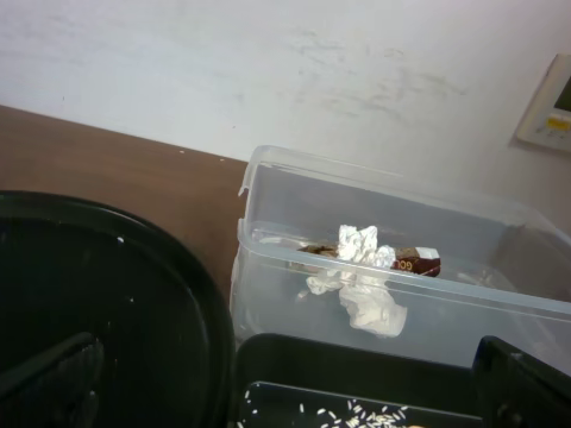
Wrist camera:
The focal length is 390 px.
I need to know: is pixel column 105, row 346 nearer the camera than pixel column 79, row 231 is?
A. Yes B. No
A. Yes
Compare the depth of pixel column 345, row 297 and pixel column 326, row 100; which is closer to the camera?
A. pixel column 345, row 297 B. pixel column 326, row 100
A. pixel column 345, row 297
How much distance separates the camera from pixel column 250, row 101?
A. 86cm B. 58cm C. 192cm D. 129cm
B. 58cm
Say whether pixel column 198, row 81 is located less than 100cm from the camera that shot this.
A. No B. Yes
B. Yes
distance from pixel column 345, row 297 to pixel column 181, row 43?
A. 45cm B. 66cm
A. 45cm
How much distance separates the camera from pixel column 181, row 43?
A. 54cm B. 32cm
A. 54cm
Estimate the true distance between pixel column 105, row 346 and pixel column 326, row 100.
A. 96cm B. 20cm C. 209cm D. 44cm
D. 44cm
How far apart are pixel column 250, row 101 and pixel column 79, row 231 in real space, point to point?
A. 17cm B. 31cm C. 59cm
B. 31cm
